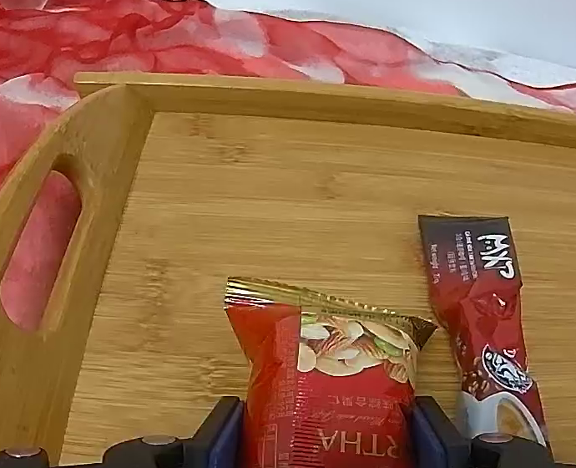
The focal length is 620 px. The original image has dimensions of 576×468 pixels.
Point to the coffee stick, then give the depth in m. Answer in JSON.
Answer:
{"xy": [482, 319], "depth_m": 0.186}

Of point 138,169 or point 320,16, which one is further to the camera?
point 320,16

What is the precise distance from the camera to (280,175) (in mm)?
276

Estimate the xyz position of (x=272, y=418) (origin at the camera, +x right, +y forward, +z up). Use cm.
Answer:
(-0.4, 13.3, -4.0)

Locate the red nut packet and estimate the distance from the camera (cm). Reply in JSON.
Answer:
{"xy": [328, 404], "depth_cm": 13.5}

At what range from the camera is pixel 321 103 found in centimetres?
31.1

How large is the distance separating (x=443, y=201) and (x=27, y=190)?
17.4 cm

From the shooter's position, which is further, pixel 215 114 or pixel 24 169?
pixel 215 114

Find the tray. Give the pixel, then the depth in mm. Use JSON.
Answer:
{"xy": [301, 184], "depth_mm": 273}

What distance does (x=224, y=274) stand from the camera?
227mm

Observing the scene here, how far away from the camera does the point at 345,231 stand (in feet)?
0.822

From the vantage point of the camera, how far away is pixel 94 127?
26.0cm

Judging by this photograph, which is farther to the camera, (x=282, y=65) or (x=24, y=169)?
(x=282, y=65)

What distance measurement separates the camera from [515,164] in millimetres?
303

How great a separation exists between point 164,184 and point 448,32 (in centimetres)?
37.8

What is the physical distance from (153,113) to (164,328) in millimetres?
140

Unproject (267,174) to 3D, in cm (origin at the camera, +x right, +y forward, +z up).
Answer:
(-0.9, 27.7, 2.7)

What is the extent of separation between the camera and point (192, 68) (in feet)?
1.224

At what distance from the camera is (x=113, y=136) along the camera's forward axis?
0.272 metres
